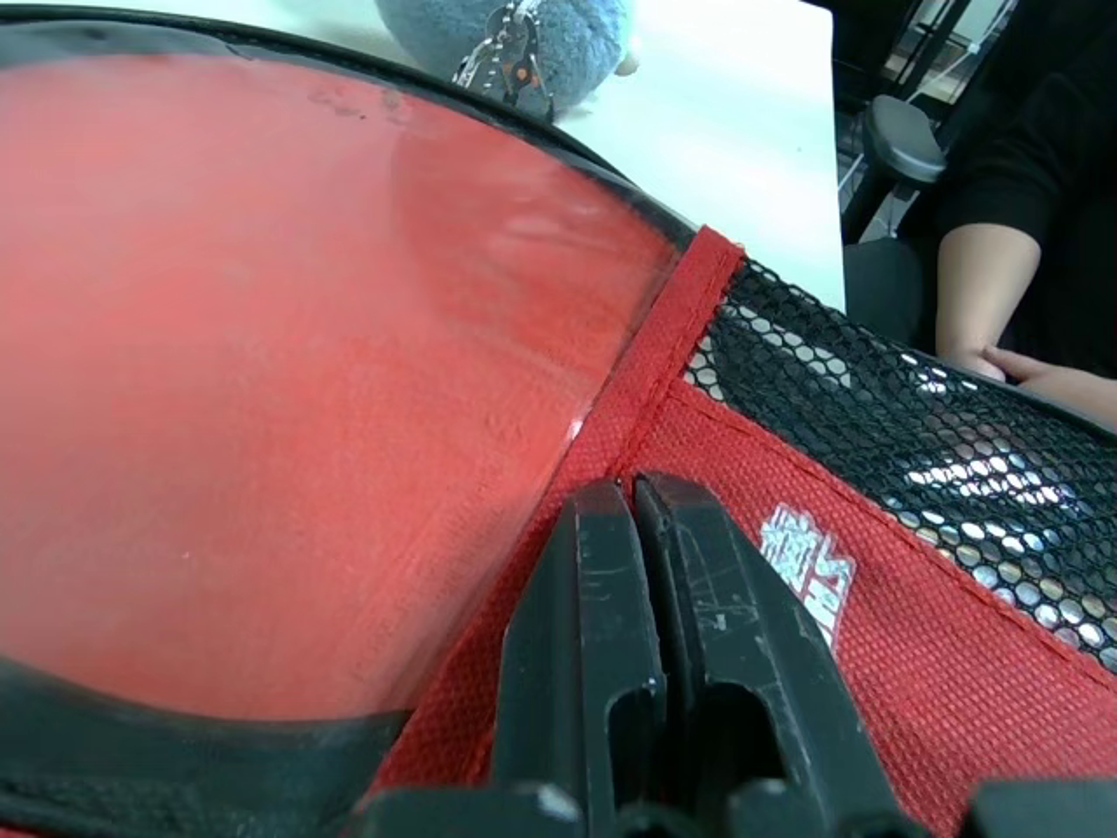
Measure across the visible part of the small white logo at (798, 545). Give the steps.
Real span: about 1.7 cm
Edge pixels: (773, 511), (842, 606)
Span in the image = sqrt((842 - 773)^2 + (606 - 511)^2) = 117 px
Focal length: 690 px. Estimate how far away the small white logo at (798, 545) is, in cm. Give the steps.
Depth = focal length * real span / span in the image = 690 * 1.7 / 117 = 10.0 cm
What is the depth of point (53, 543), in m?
0.087
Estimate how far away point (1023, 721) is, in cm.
9.9
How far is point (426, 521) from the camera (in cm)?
10.0
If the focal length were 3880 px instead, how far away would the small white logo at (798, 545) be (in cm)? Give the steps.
Depth = focal length * real span / span in the image = 3880 * 1.7 / 117 = 56.4 cm
